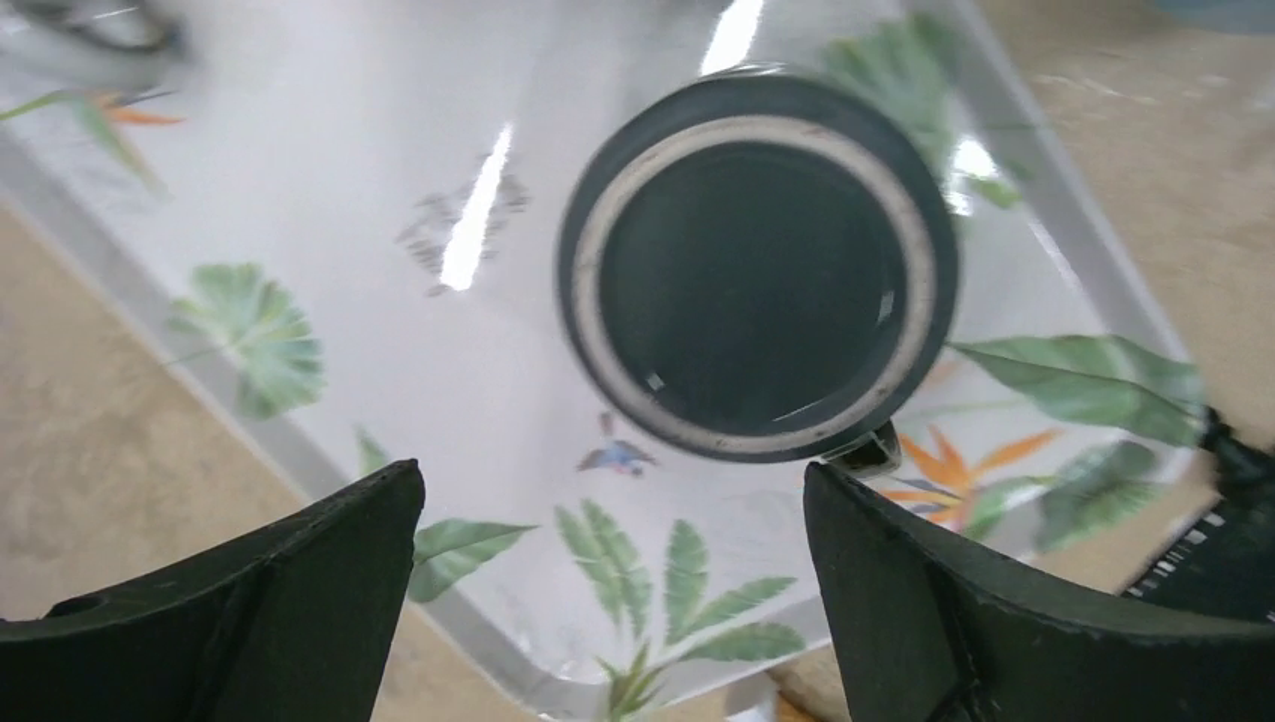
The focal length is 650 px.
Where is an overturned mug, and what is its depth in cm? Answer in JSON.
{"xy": [760, 286], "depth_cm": 14.1}
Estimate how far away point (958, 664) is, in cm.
7.6
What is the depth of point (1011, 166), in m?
0.187
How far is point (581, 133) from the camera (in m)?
0.209
